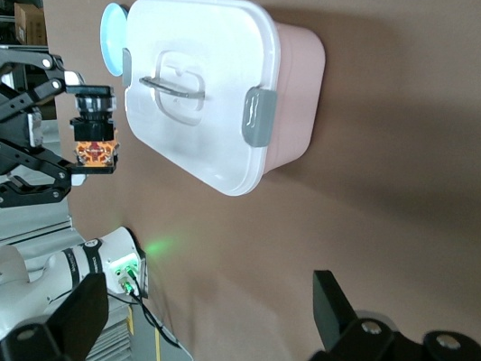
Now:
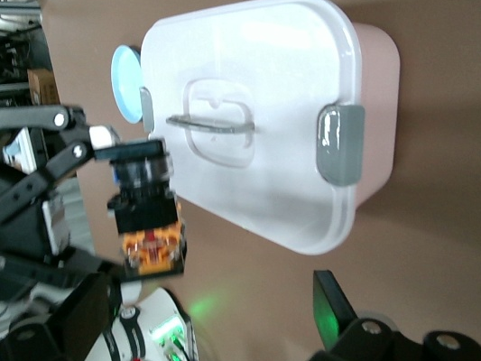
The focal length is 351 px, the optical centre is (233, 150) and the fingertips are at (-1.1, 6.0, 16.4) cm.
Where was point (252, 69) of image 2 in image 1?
[208, 50]
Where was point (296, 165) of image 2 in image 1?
[228, 128]
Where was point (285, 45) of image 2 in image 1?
[231, 38]
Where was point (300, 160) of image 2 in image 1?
[231, 125]
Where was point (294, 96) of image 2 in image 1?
[233, 77]
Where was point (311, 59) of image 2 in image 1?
[247, 51]
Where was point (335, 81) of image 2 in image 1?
[259, 71]
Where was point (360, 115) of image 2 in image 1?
[273, 98]
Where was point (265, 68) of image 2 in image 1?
[217, 52]
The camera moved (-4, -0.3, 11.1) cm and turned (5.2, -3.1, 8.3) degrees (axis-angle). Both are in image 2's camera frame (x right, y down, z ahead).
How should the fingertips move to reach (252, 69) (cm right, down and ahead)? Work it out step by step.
Match in image 1: (208, 50)
Lens distortion: small
Corrected for the turn = (208, 50) rotated by (-5.2, 3.1, -8.3) degrees = (216, 87)
Shift in x = 216 - 252 = -36 px
Pixels from centre = 216 - 233 = -17 px
Depth = (focal length · move right - pixels from centre · move ahead) / shift = (351 · (-4) - (-17) · 11.1) / (-36) = (-1404 - (-188.7)) / (-36) = -1215.3 / (-36) = 33.8 cm
Right of the camera = (x - centre x) · depth / focal length = (252 - 233) · 33.8 / 351 = 1.8 cm
Down from the camera = (y - centre y) · depth / focal length = (69 - 150) · 33.8 / 351 = -7.8 cm
Offset = (right, down, depth) - fingertips = (1.8, -7.8, 33.8) - (-1.1, 6.0, 16.4) = (2.9, -13.8, 17.4) cm
Between the fingers? no
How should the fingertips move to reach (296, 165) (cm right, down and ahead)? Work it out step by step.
Match in image 1: (228, 128)
Lens distortion: small
Corrected for the turn = (228, 128) rotated by (-5.2, 3.1, -8.3) degrees = (246, 159)
Shift in x = 246 - 296 = -50 px
Pixels from centre = 246 - 233 = 13 px
Depth = (focal length · move right - pixels from centre · move ahead) / shift = (351 · (-4) - 13 · 11.1) / (-50) = (-1404 - 144.3) / (-50) = -1548.3 / (-50) = 31.0 cm
Right of the camera = (x - centre x) · depth / focal length = (296 - 233) · 31.0 / 351 = 5.6 cm
Down from the camera = (y - centre y) · depth / focal length = (165 - 150) · 31.0 / 351 = 1.3 cm
Offset = (right, down, depth) - fingertips = (5.6, 1.3, 31.0) - (-1.1, 6.0, 16.4) = (6.7, -4.7, 14.6) cm
Between the fingers? no
